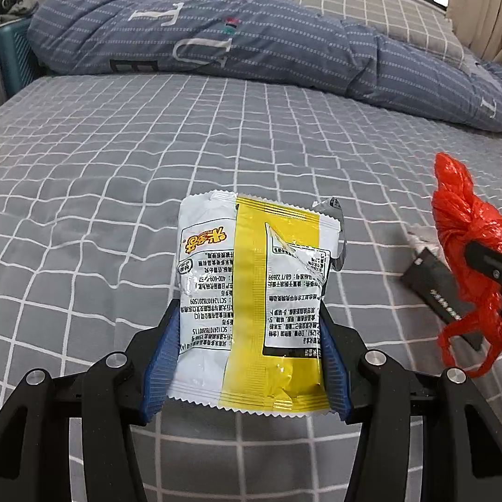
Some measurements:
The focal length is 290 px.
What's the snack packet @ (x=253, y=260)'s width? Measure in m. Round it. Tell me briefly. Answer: Measured across, the snack packet @ (x=253, y=260) comes to 0.05m.
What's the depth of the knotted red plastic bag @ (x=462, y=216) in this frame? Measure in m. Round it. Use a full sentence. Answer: The knotted red plastic bag @ (x=462, y=216) lies at roughly 0.17m from the camera.
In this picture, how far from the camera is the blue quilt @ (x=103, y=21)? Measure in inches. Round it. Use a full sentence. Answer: Looking through the camera, the blue quilt @ (x=103, y=21) is about 23in away.
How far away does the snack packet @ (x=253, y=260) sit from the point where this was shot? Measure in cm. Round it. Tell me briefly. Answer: The camera is separated from the snack packet @ (x=253, y=260) by 11cm.
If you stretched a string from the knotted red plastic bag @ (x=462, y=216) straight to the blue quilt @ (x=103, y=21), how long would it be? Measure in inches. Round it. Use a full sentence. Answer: The direct distance between the knotted red plastic bag @ (x=462, y=216) and the blue quilt @ (x=103, y=21) works out to 37in.
